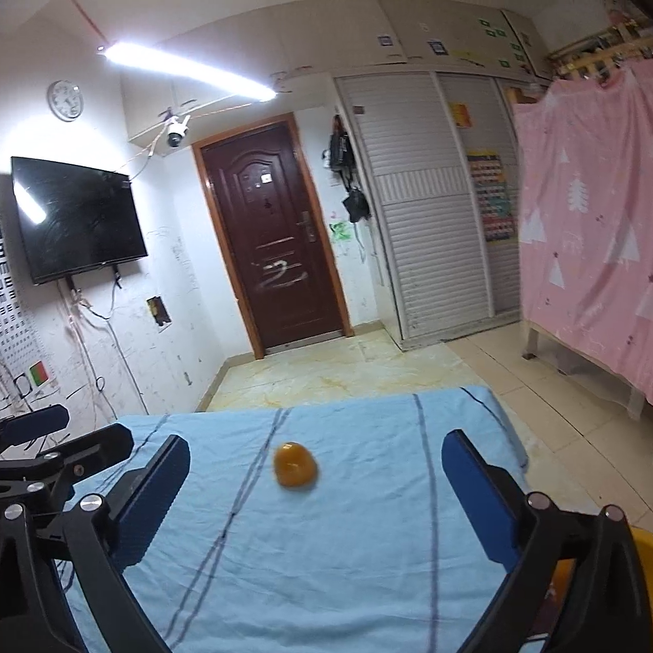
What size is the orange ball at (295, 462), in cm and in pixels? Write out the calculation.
Real size ≈ 3.6 cm
Endpoints: (274, 469), (313, 458)
Size in the image = sqrt((313 - 274)^2 + (469 - 458)^2) = 41 px
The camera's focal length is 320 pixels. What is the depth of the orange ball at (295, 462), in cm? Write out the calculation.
Depth = focal length * real size / size in the image = 320 * 3.6 / 41 = 28.1 cm
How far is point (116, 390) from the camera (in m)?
1.24
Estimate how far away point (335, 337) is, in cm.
281.2
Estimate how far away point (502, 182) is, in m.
1.79
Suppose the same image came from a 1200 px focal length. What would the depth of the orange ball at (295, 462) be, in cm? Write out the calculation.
Depth = focal length * real size / size in the image = 1200 * 3.6 / 41 = 105.4 cm
